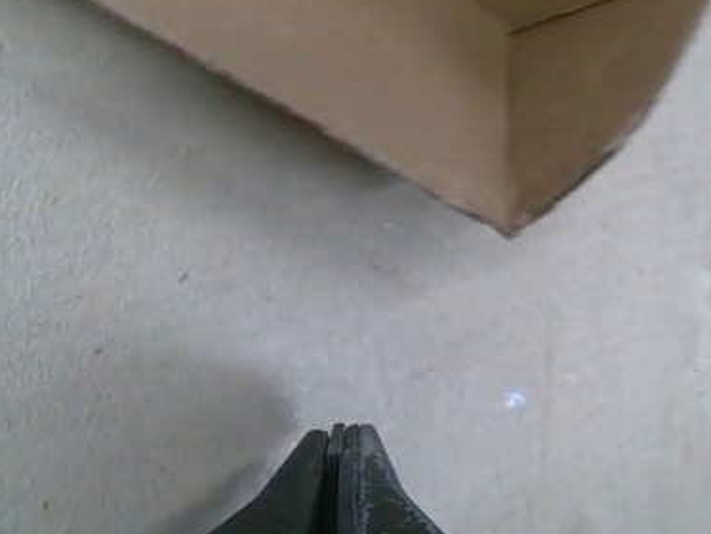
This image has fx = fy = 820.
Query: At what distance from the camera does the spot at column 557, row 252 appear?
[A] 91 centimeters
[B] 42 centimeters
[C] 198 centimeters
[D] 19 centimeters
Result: D
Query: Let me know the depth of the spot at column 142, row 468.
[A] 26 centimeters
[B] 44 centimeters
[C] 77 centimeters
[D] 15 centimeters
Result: D
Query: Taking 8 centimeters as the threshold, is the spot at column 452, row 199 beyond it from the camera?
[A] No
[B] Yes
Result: B
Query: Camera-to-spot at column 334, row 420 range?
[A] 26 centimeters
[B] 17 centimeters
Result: B
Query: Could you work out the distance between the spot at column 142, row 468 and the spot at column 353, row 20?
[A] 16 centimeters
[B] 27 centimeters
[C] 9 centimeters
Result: C
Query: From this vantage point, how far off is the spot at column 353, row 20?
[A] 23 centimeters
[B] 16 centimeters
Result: B
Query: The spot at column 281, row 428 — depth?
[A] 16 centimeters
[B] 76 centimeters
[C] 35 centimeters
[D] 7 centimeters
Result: A
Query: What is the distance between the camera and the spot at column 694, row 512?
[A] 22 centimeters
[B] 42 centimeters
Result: A
